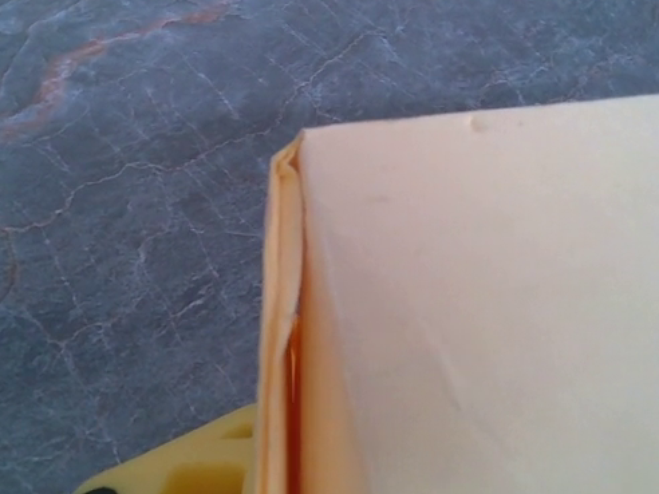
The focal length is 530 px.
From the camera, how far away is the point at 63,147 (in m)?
0.145

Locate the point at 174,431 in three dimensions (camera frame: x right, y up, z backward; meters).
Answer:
(-0.037, -0.044, -0.123)

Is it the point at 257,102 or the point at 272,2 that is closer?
the point at 257,102

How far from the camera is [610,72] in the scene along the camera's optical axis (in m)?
0.263

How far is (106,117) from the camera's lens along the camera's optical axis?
0.507 ft

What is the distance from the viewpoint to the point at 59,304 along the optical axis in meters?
0.126

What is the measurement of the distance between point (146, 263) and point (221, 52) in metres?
0.086

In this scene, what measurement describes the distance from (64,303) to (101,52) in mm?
86

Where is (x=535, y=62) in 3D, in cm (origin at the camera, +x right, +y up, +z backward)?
(9.4, 8.5, -24.6)

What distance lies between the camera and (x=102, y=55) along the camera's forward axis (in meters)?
0.164

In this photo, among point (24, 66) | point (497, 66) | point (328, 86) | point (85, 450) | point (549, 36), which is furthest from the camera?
point (549, 36)

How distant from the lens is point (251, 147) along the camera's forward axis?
6.62 inches

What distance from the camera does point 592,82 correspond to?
0.834 ft

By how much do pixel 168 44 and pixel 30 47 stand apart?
4.3 cm

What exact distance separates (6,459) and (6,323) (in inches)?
1.21

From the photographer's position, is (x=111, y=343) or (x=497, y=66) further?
(x=497, y=66)

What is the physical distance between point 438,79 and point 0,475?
0.643 ft

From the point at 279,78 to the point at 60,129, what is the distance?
0.076m

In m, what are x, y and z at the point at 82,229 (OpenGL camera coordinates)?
(-0.066, 0.005, -0.136)

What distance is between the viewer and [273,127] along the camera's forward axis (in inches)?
6.89

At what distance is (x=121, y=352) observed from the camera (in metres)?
0.126

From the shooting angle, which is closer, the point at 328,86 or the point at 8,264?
the point at 8,264

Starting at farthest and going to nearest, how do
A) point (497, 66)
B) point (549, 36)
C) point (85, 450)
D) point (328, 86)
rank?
1. point (549, 36)
2. point (497, 66)
3. point (328, 86)
4. point (85, 450)
